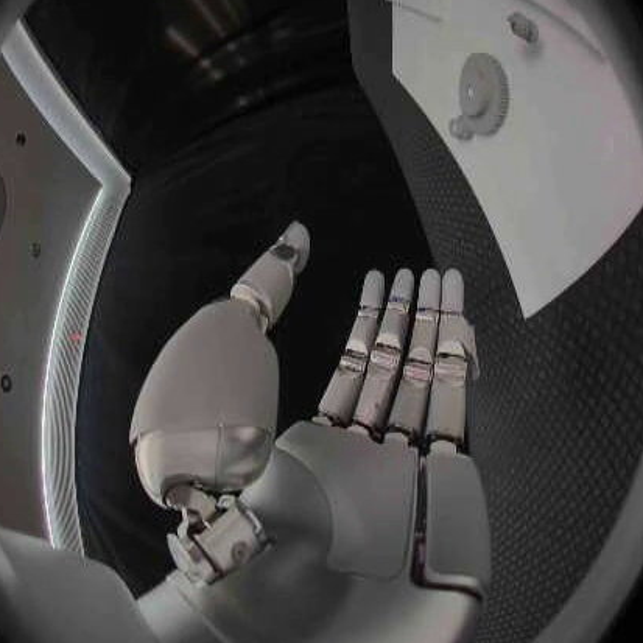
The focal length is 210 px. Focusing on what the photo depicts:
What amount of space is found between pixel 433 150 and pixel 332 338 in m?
0.48

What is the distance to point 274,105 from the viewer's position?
994 millimetres

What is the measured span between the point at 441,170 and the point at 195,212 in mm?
1054

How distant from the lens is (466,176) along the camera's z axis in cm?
17.3

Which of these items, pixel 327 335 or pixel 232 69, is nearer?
pixel 327 335

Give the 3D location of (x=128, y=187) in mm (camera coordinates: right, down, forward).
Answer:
(-1585, -865, 1158)

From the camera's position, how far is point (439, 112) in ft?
0.59

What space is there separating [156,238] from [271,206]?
2.285 ft

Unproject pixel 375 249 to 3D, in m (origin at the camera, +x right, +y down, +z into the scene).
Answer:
(0.182, -0.188, 0.681)

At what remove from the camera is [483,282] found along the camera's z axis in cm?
18.9

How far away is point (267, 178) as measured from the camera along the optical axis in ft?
2.76

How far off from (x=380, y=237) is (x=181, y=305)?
2.618 feet

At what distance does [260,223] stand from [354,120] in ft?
2.04

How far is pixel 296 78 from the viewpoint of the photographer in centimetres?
88.0

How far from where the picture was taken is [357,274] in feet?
2.21

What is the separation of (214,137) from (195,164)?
0.19 metres

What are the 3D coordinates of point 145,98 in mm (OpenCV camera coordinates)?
(-1141, -1161, 776)

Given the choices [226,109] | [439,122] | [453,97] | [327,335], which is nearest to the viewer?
[453,97]

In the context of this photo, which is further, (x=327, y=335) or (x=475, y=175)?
(x=327, y=335)

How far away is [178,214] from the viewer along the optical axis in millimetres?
909

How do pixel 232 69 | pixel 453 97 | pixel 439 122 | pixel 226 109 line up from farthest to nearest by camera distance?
pixel 226 109 → pixel 232 69 → pixel 439 122 → pixel 453 97

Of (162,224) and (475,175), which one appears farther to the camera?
(162,224)

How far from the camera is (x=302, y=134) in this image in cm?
87.8
